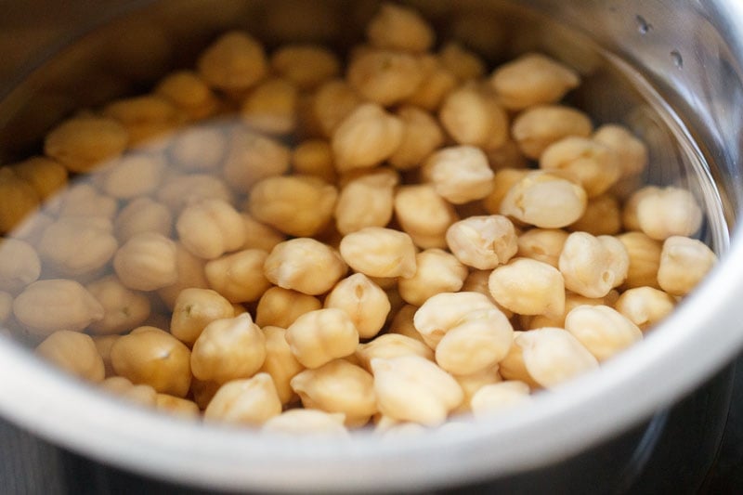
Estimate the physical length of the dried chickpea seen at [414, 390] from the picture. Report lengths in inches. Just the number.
0.5
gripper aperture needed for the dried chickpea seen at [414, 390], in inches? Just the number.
0.3
